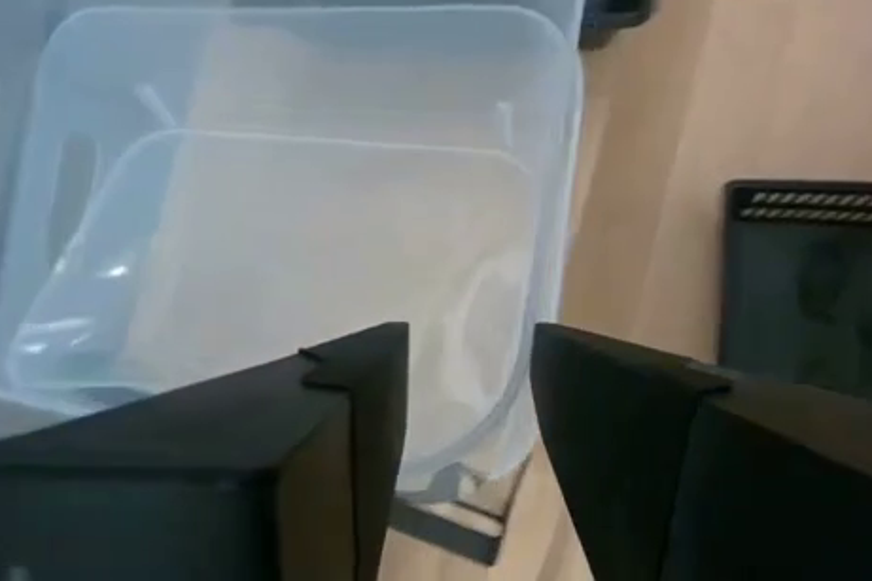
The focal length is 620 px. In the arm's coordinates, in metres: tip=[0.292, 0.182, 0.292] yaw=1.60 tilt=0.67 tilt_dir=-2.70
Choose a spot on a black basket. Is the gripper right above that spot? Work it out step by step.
Black basket: at (848, 252)
Spot straight below the gripper: (580, 390)
Gap right in the image ≈ 0.154 m
Gap up in the image ≈ 0.074 m
Image right, in the arm's axes = (cos(yaw), sin(yaw)) = (cos(1.60), sin(1.60)) = (-0.029, 1.000)
Image up, in the arm's axes = (-sin(yaw), cos(yaw)) = (-1.000, -0.029)
Move = gap right × image right + gap up × image up = 0.154 × (-0.029, 1.000) + 0.074 × (-1.000, -0.029) = (-0.078, 0.152) m
Goal = tip + move = (0.292, 0.182) + (-0.078, 0.152) = (0.214, 0.334) m
Length of the move = √((-0.078)² + 0.152²) = 0.171 m
Lined up (within 0.02 m)? 0.171 ≥ 0.02, so no
